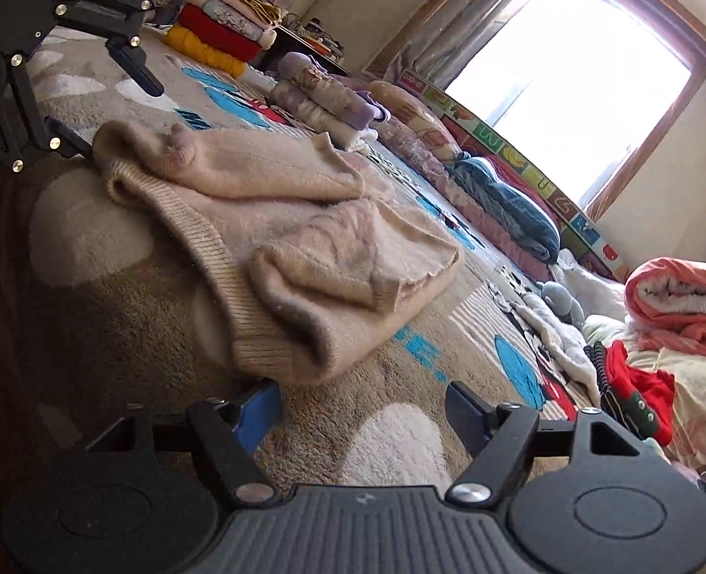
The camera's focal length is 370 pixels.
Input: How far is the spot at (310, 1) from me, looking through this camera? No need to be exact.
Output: approximately 2.0 m
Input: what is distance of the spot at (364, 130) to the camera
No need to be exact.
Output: approximately 0.7 m
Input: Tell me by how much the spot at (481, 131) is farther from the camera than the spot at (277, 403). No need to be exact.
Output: approximately 1.6 m
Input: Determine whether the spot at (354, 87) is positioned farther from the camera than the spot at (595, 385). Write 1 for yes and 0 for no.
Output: 1
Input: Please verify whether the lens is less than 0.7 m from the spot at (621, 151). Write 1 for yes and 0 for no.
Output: 0
